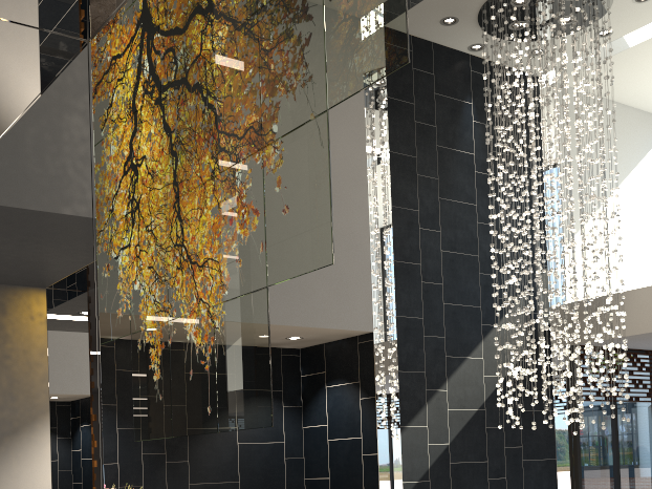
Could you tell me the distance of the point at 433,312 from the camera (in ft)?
31.0

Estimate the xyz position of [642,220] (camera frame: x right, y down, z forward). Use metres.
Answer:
(4.05, -0.28, 11.92)

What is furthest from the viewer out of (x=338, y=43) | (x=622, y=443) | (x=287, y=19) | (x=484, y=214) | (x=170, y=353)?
(x=622, y=443)

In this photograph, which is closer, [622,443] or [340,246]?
[340,246]

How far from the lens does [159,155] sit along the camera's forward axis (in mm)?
4637

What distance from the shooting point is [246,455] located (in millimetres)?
9256

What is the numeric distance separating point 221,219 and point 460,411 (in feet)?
19.5

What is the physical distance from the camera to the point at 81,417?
261 cm

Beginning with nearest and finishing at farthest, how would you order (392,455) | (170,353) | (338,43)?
1. (338,43)
2. (170,353)
3. (392,455)

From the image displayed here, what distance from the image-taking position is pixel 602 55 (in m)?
10.7

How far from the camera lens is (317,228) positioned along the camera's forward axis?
136 inches

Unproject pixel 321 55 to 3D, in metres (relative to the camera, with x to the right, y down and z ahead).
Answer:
(-0.02, -0.68, 3.55)

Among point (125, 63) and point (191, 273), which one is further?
point (125, 63)

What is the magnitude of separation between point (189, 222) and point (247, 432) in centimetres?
541

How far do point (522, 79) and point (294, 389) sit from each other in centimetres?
404

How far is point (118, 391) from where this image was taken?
28.2 feet

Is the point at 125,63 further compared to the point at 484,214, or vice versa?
the point at 484,214

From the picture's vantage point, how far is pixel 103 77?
532cm

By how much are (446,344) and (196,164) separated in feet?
18.6

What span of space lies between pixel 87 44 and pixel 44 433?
3.89 ft

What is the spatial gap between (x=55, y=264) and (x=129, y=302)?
2.15m

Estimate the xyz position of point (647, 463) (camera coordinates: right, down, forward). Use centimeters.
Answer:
(405, 271, 1109)

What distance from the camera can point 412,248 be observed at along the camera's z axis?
947cm
